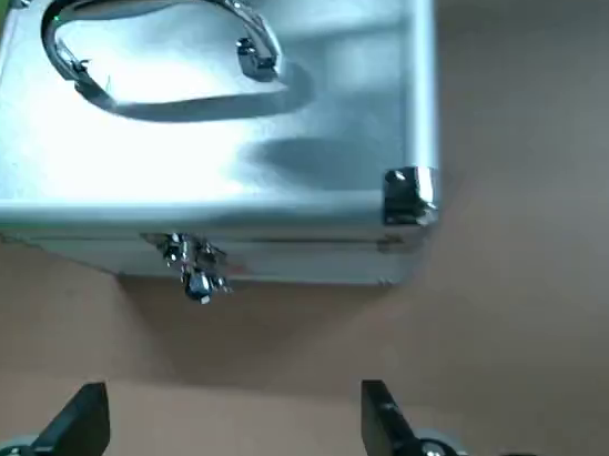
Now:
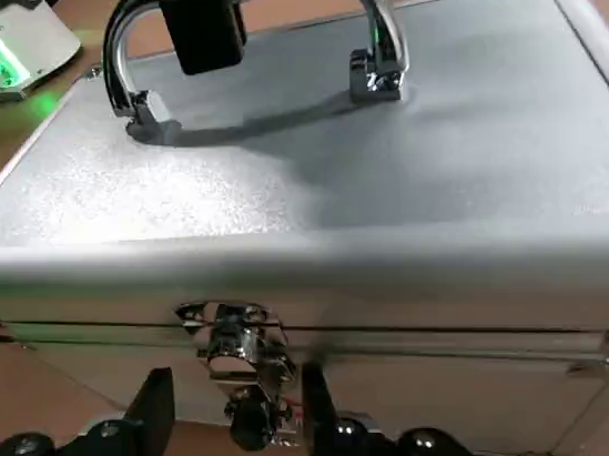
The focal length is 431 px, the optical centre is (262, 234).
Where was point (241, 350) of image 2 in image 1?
[183, 254]
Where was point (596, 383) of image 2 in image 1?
[394, 253]
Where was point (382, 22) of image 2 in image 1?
[260, 22]
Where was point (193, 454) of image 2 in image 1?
[166, 297]
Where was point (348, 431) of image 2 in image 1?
on the gripper
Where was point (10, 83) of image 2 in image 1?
out of view
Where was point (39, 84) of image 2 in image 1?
out of view
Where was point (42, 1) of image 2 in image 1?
out of view
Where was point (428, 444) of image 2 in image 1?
on the gripper
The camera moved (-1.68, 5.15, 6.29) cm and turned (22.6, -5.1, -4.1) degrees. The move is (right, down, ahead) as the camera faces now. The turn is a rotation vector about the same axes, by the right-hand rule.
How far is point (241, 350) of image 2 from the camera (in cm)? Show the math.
Same point in image 1: (183, 254)
Lens distortion: small
Corrected for the turn = (183, 254) rotated by (-22.6, 5.1, 4.1) degrees = (209, 431)
Parallax in y = 431 − 350 = 81 px
Pixels from centre = 431 − 234 = 197 px
Depth = (focal length × move down − pixels from centre × move ahead) ÷ parallax = (431 × 5.15 − 197 × 6.29) ÷ 81 = (2219.65 − 1239.13) ÷ 81 = 980.52 ÷ 81 = 12.1 cm
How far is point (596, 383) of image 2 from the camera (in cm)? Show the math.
Same point in image 1: (394, 253)
Lens distortion: small
Corrected for the turn = (394, 253) rotated by (-22.6, 5.1, 4.1) degrees = (446, 453)
Parallax in x = 446 − 596 = -150 px
Pixels from centre = 446 − 262 = 184 px
Depth = (focal length × move right − pixels from centre × move ahead) ÷ parallax = (431 × (-1.68) − 184 × 6.29) ÷ (-150) = (-724.08 − 1157.36) ÷ (-150) = -1881.44 ÷ (-150) = 12.5 cm
